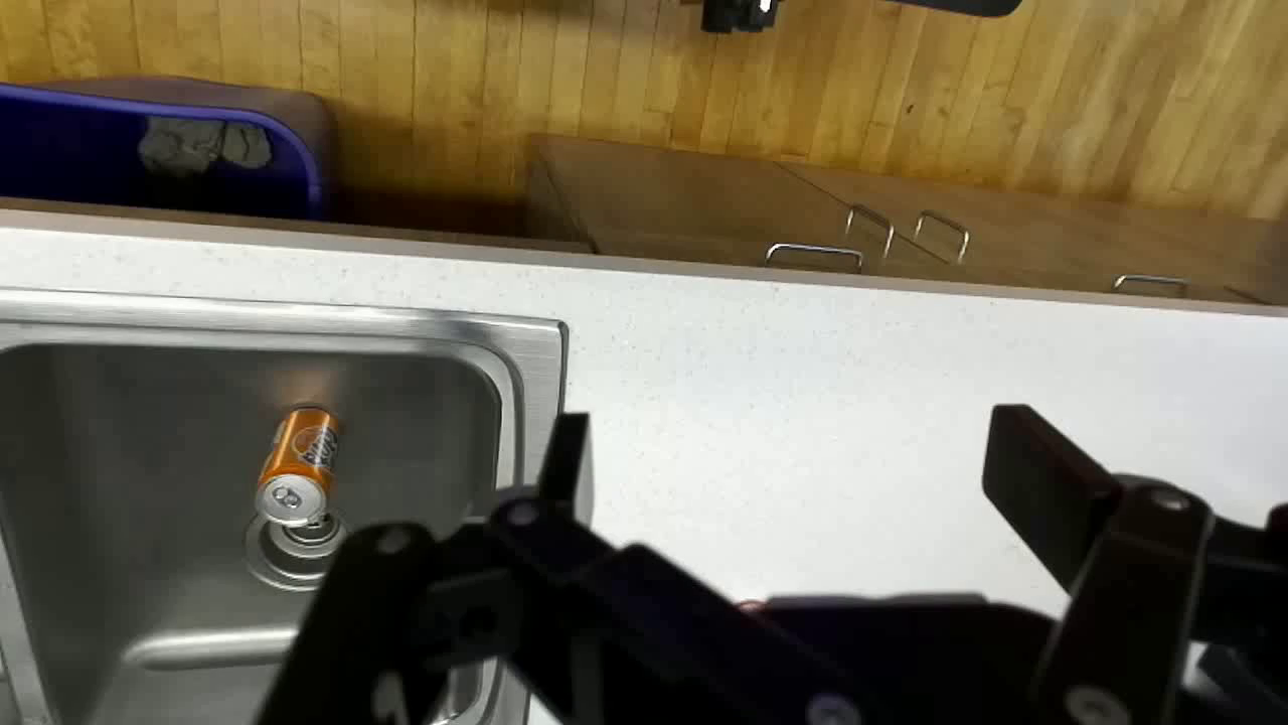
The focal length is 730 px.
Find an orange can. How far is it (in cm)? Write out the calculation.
Position in the image: (297, 476)
Edge pixels: (268, 457), (333, 475)
Span in pixels = sqrt((333 - 268)^2 + (475 - 457)^2) = 67 px
Actual span ≈ 5.6 cm
Distance = focal length * actual span / span in pixels = 730 * 5.6 / 67 = 61.0 cm
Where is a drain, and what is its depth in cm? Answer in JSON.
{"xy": [288, 550], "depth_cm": 78.3}
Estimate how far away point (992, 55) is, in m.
1.419
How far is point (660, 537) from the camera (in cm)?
69.0
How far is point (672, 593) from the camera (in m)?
0.089
